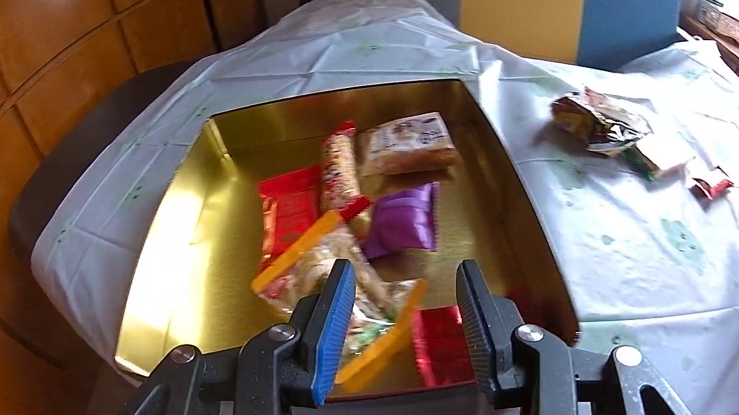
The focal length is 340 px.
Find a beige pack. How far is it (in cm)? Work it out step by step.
Location: (408, 147)
Edge pixels: (361, 157), (451, 139)
Apparent span = sqrt((451 - 361)**2 + (157 - 139)**2) = 92 px
Actual span ~ 7.8 cm
Distance = focal length * actual span / apparent span = 340 * 7.8 / 92 = 28.8 cm
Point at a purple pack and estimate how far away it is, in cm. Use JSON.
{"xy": [405, 223], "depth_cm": 21.2}
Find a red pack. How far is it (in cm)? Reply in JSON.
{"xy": [292, 212], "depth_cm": 25.6}
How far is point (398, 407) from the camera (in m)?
0.165
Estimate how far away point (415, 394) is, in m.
0.169
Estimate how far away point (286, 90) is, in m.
0.435
